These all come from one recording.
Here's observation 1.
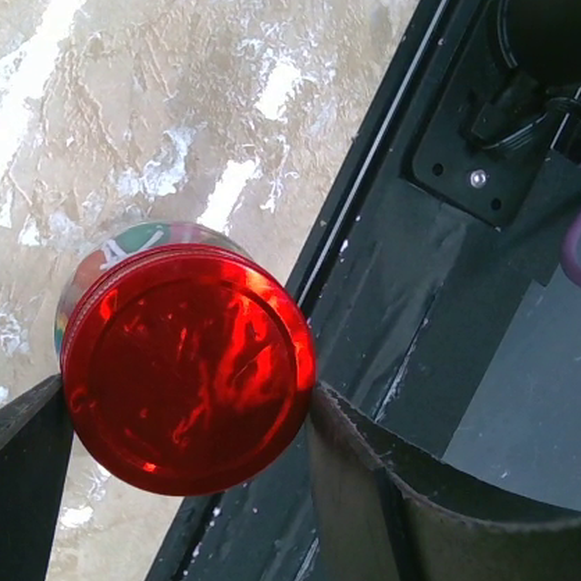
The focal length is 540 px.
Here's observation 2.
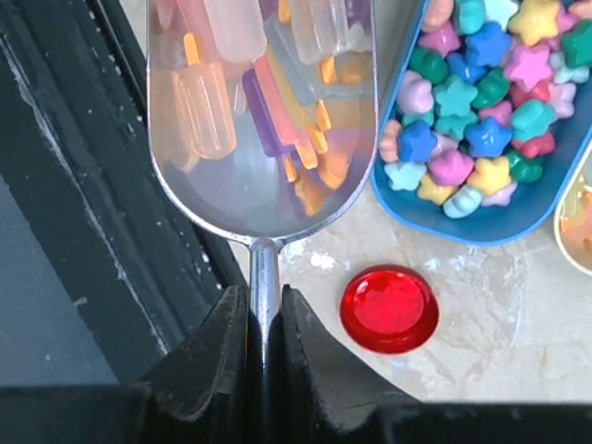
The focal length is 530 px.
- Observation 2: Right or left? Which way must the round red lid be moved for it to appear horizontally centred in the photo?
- left
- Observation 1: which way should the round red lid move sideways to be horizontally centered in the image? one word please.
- right
